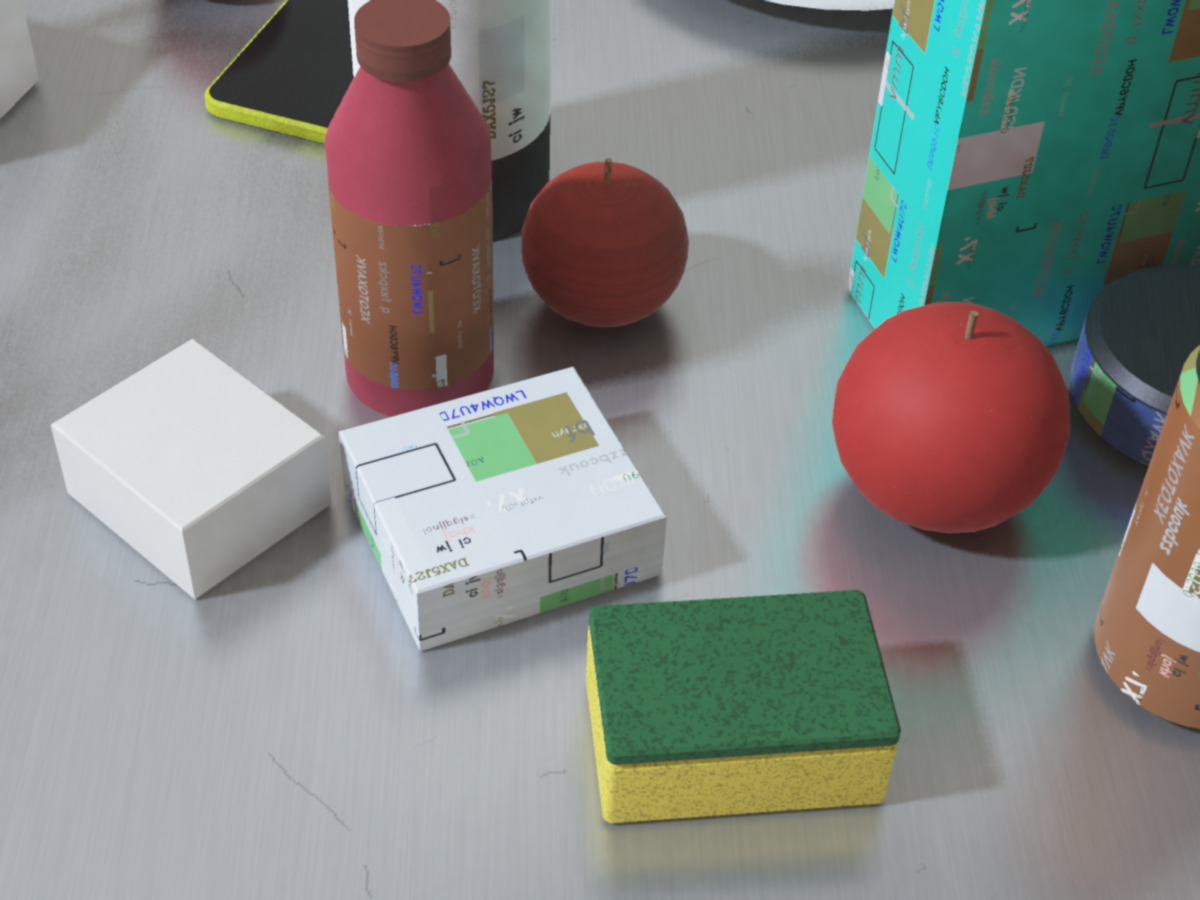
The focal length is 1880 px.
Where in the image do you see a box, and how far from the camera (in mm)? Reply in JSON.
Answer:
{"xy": [501, 506], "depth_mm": 602}

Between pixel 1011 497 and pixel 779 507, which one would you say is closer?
pixel 1011 497

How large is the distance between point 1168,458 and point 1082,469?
13.1cm

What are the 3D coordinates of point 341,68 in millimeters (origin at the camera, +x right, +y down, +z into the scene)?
(-111, -164, 808)

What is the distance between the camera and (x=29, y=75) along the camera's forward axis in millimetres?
798

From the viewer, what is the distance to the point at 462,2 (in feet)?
2.17

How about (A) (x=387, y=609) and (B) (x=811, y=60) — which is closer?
(A) (x=387, y=609)

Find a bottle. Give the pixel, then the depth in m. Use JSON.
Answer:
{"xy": [411, 215], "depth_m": 0.605}

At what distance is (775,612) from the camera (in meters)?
0.57

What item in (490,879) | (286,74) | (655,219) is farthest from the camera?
(286,74)

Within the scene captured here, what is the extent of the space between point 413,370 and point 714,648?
6.44 inches

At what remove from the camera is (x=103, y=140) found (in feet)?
2.56

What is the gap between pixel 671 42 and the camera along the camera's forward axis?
84.5cm

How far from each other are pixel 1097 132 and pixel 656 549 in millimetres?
207

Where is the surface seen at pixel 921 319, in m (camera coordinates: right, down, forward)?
(0.105, -0.043, 0.612)

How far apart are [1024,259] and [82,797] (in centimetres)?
36.7

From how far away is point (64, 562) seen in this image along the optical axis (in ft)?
2.03

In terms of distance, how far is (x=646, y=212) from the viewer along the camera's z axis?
2.208ft

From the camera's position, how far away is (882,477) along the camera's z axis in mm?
607
